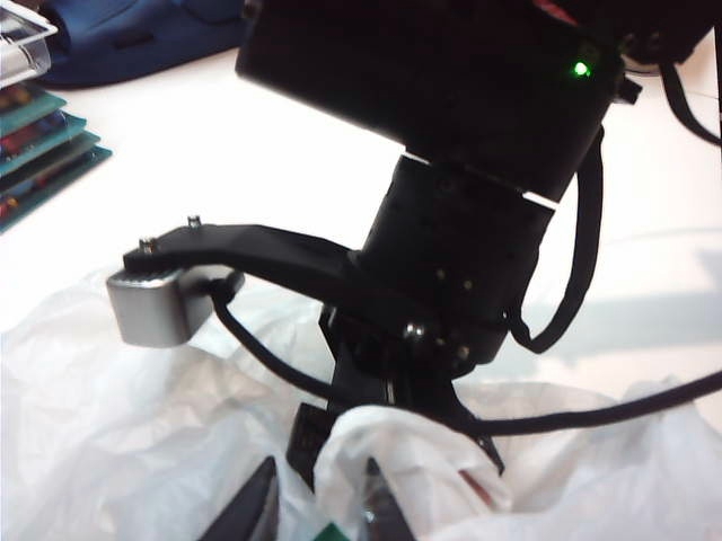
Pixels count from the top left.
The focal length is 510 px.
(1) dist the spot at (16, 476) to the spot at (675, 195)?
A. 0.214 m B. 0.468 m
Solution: B
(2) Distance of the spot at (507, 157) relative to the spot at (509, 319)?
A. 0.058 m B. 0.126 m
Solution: A
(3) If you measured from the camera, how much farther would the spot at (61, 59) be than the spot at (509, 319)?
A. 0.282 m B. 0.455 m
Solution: A
